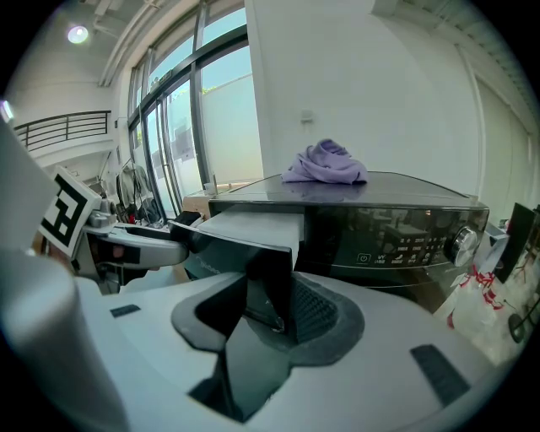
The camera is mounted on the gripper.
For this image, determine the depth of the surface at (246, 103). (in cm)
roughly 106.5 cm
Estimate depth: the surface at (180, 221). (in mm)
roughly 1041 mm
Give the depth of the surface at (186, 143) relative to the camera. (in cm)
roughly 148.3 cm
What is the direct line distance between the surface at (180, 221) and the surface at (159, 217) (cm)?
roughly 190.4 cm
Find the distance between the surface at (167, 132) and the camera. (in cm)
roughly 151.6 cm
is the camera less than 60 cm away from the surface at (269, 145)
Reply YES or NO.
NO
